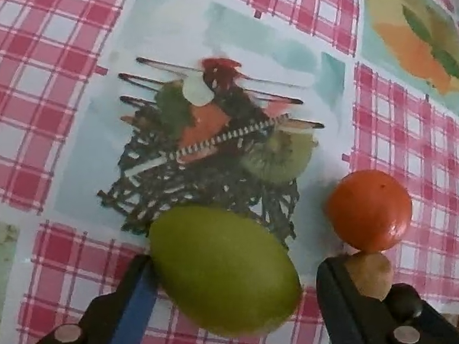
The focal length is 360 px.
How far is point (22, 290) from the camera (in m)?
0.106
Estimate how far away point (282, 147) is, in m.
0.159
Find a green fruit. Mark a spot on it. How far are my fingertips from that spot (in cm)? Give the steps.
Where the fingertips would meet: pixel (233, 262), depth ≈ 13.1 cm
Green fruit: pixel (222, 267), depth ≈ 10.0 cm
Ahead = object depth − fingertip depth = 10.0 − 13.1 = -3.1 cm
Right of the fingertips ≈ -0.3 cm
Down from the fingertips ≈ -0.7 cm
Distance = √(ahead² + right² + down²) = √((-3.1)² + (-0.3)² + (-0.7)²) = 3.2 cm
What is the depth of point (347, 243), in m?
0.145
